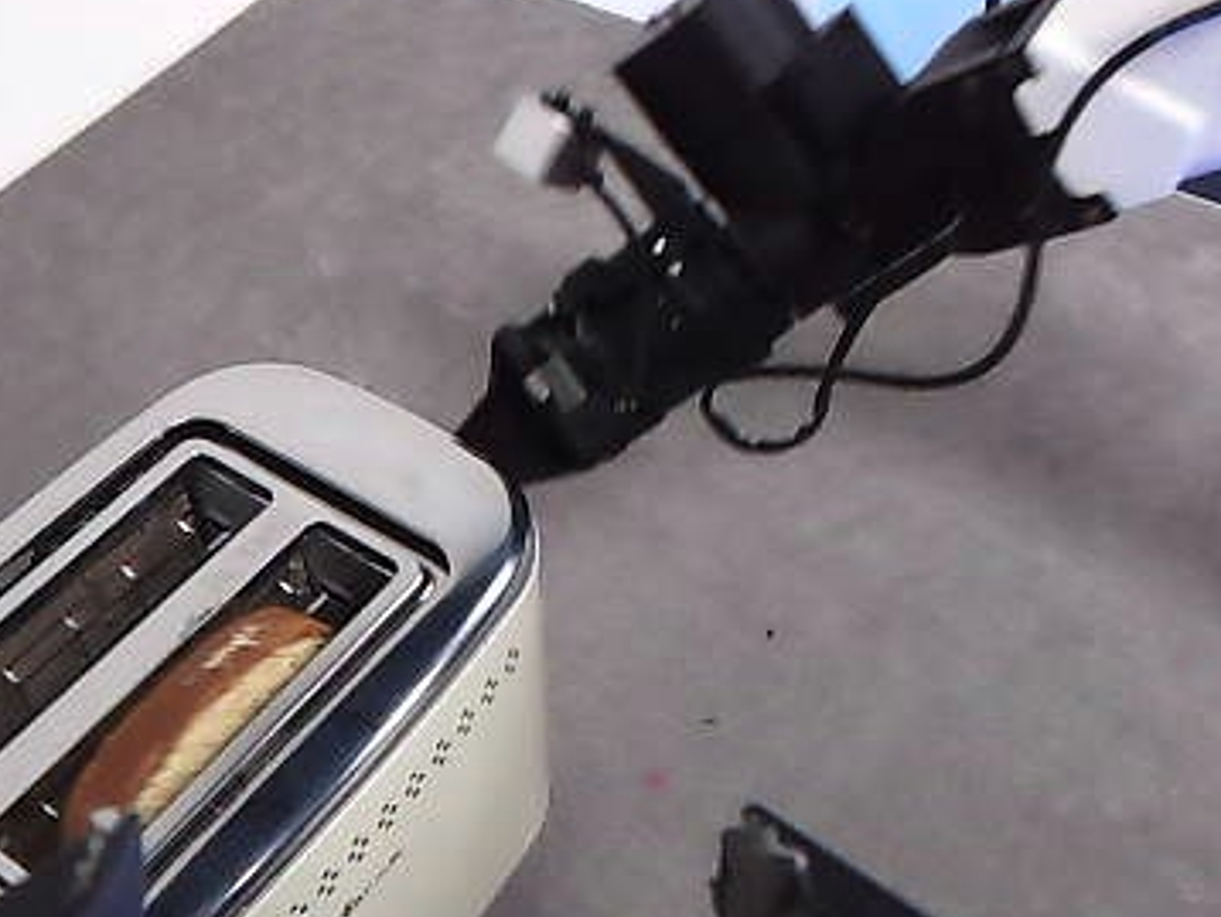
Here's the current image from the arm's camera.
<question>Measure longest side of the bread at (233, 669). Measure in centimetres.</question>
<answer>Around 9.1cm</answer>
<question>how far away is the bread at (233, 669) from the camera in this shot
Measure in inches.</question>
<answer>Around 18.0in</answer>
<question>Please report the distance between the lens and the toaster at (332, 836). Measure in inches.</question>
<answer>Around 17.2in</answer>
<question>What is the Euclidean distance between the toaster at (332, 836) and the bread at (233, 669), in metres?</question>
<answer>Around 0.059m</answer>
